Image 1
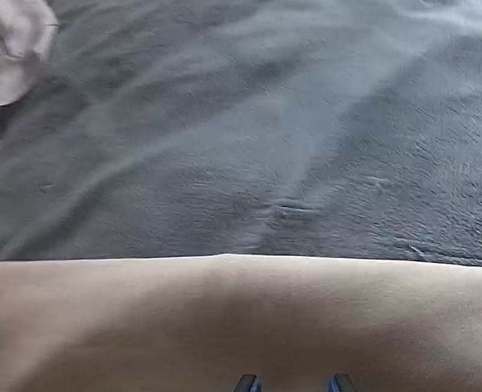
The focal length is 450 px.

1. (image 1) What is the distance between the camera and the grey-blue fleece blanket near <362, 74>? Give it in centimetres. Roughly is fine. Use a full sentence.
The range from the camera to the grey-blue fleece blanket near <362, 74> is 30 cm.
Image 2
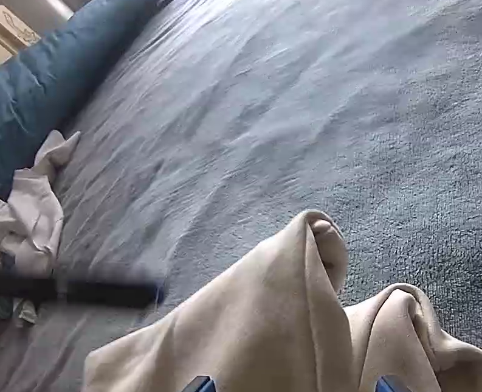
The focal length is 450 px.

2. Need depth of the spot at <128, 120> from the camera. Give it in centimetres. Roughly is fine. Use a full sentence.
The estimated depth of the spot at <128, 120> from the camera is 79 cm.
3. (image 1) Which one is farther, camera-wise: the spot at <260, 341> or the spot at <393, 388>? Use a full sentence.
Checking the spot at <260, 341> against the spot at <393, 388>, the farther from the camera turns out to be the spot at <260, 341>.
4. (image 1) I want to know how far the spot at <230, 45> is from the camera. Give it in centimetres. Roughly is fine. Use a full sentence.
The range from the camera to the spot at <230, 45> is 36 cm.
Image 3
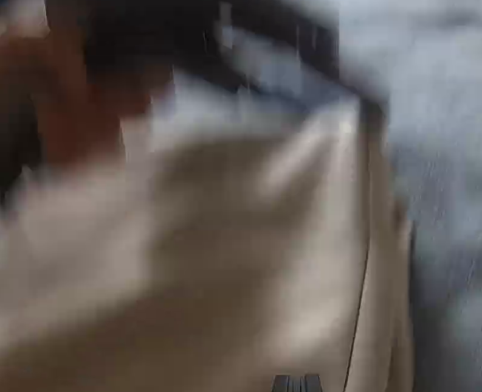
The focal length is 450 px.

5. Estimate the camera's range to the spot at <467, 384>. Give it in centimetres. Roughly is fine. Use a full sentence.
The spot at <467, 384> has a depth from the camera of 20 cm.
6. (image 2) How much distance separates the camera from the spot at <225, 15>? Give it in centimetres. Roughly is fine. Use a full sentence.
In camera coordinates, the spot at <225, 15> has a depth of 79 cm.
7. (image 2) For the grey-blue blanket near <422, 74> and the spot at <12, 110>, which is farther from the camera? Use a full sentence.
Comparing how far the grey-blue blanket near <422, 74> and the spot at <12, 110> are from the camera, the farther is the spot at <12, 110>.
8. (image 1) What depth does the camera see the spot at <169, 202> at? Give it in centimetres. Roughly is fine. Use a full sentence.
Measured from the camera, the spot at <169, 202> is 28 cm away.
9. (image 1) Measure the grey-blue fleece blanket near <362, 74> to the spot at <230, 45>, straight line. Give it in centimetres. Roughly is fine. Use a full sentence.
The vector from the grey-blue fleece blanket near <362, 74> to the spot at <230, 45> has a length of 12 cm.
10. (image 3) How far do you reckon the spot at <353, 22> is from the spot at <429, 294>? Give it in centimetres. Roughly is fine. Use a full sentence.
The direct distance between the spot at <353, 22> and the spot at <429, 294> works out to 34 cm.
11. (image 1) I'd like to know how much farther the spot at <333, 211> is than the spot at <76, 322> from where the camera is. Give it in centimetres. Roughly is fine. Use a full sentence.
Measured from the camera, the spot at <333, 211> sits behind the spot at <76, 322> by 4 cm.
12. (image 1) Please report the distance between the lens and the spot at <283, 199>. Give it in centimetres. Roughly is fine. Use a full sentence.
The spot at <283, 199> lies at roughly 26 cm from the camera.
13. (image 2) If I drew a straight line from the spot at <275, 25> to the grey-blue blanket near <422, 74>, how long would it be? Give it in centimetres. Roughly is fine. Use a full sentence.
The distance of the spot at <275, 25> from the grey-blue blanket near <422, 74> is about 31 cm.
